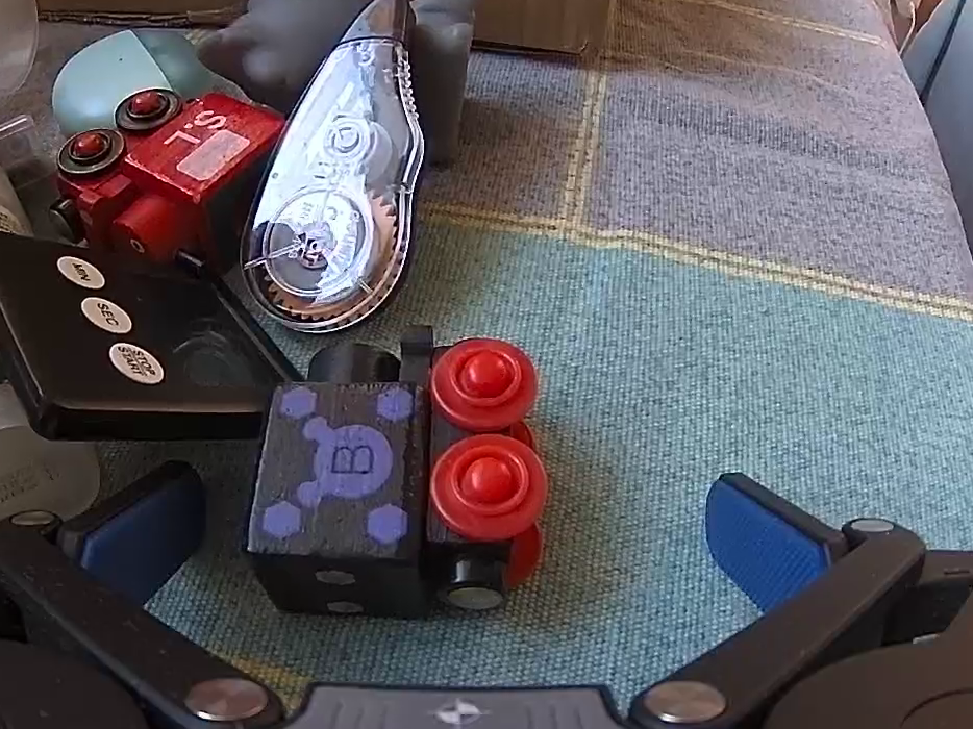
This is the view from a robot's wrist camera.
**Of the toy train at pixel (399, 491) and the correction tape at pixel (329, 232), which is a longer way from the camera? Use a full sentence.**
Of the two, the toy train at pixel (399, 491) and the correction tape at pixel (329, 232), the farther is the correction tape.

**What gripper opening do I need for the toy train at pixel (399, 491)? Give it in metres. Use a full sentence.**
The toy train at pixel (399, 491) has a width of 0.049 m.

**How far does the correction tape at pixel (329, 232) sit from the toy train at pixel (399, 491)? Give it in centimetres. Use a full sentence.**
The distance of the toy train at pixel (399, 491) from the correction tape at pixel (329, 232) is about 7.2 cm.

